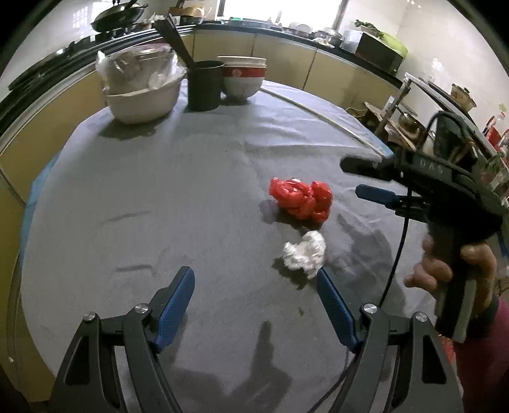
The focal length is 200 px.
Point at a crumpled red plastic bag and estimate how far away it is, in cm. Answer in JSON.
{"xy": [301, 199], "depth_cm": 22.8}
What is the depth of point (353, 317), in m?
0.072
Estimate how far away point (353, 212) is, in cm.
28.1
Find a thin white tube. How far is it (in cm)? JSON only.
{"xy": [318, 114], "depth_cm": 44.5}
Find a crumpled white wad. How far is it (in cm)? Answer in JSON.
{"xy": [305, 254], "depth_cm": 19.3}
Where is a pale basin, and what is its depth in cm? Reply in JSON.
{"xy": [143, 98], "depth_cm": 25.2}
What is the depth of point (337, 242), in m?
0.245
